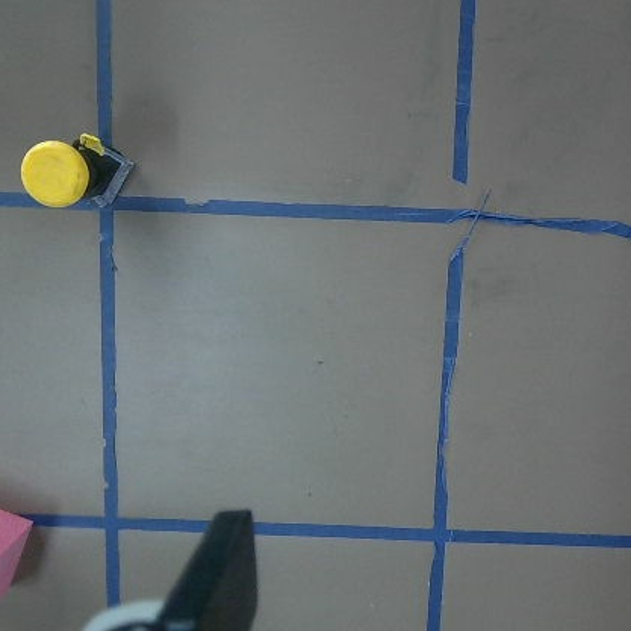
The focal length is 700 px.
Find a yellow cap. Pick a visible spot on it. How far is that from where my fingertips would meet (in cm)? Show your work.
Where the fingertips would meet: pixel (464, 523), depth ≈ 16.0 cm
Yellow cap: pixel (53, 165), depth ≈ 40.1 cm
Ahead = object depth − fingertip depth = 40.1 − 16.0 = 24.1 cm
Right of the fingertips ≈ -21.6 cm
Down from the fingertips ≈ -11.7 cm
Distance = √(ahead² + right² + down²) = √(24.1² + (-21.6)² + (-11.7)²) = 34.4 cm
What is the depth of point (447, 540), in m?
0.52
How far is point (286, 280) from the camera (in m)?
0.49
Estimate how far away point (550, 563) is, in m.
0.52
